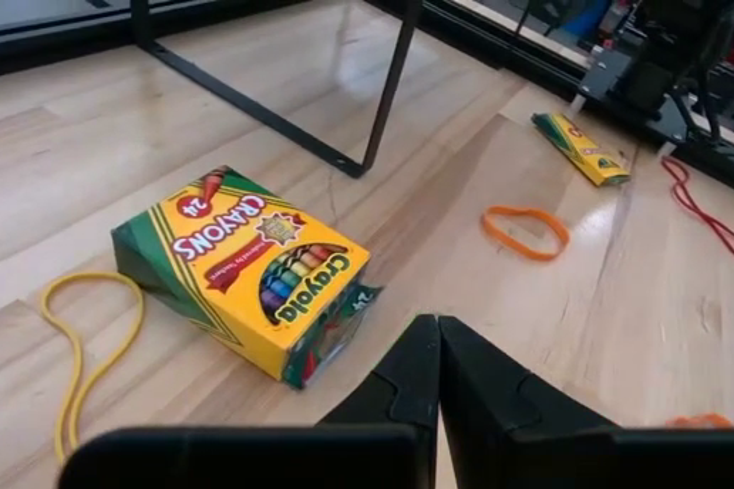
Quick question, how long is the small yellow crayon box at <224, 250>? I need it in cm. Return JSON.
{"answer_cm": 11.2}

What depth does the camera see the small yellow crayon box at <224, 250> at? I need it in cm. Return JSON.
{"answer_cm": 21.0}

